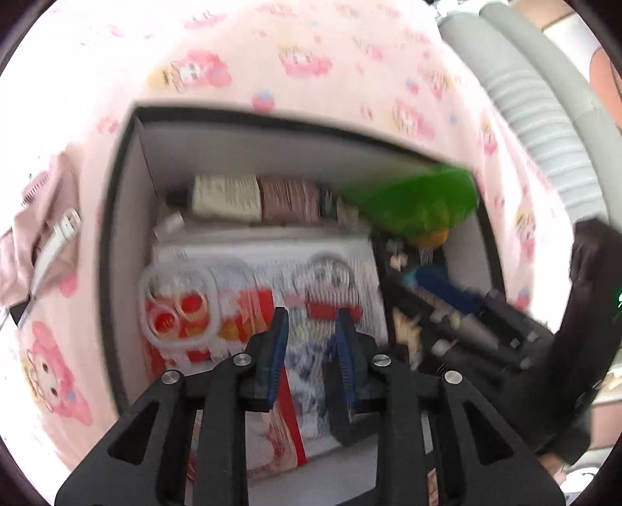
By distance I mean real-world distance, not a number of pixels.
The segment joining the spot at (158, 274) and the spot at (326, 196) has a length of 0.139 m.
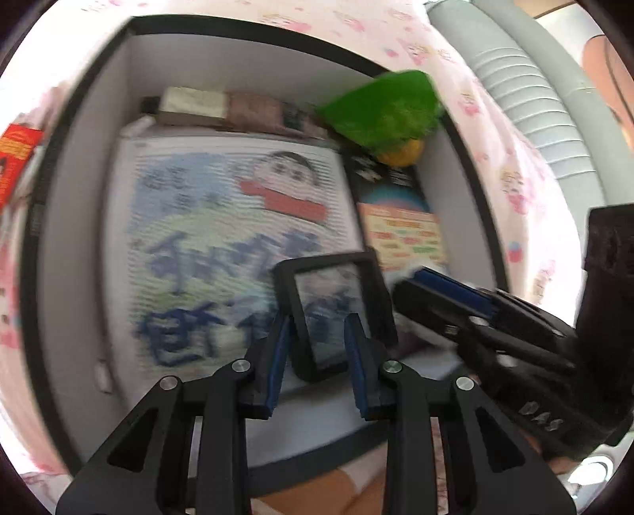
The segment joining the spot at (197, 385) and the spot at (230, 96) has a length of 0.183 m.
